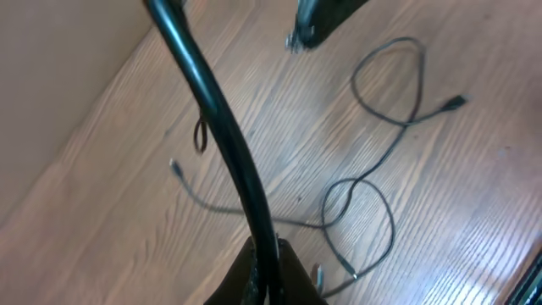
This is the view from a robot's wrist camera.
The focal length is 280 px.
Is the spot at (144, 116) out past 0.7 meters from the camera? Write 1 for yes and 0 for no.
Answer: 0
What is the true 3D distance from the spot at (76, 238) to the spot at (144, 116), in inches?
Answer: roughly 9.9 inches
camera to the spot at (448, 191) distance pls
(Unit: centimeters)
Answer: roughly 41.6 centimeters
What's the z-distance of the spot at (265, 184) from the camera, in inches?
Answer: roughly 18.1 inches
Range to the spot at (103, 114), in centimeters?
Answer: roughly 52.5 centimeters
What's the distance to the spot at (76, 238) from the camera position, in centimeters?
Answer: roughly 49.5 centimeters
